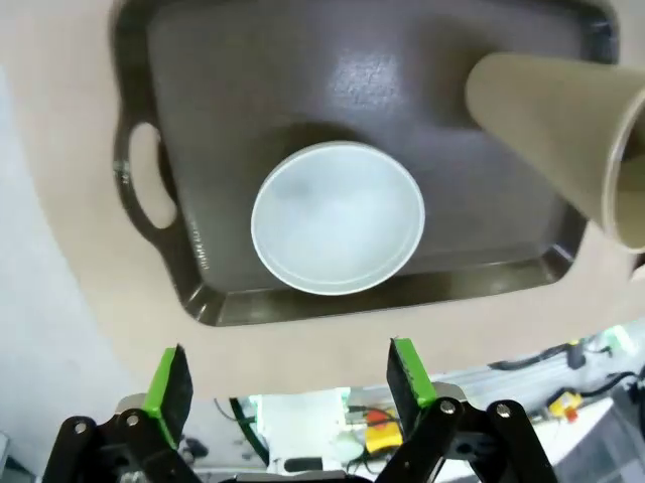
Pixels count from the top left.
Width-wise, the white bowl comes in at 0.113 metres.
As far as I can tell, the tan-brown cup is 0.129 metres from the camera.
The range from the camera to the white bowl is 0.266 metres.
From the viewpoint of this photo, the dark tray is 0.232 metres away.
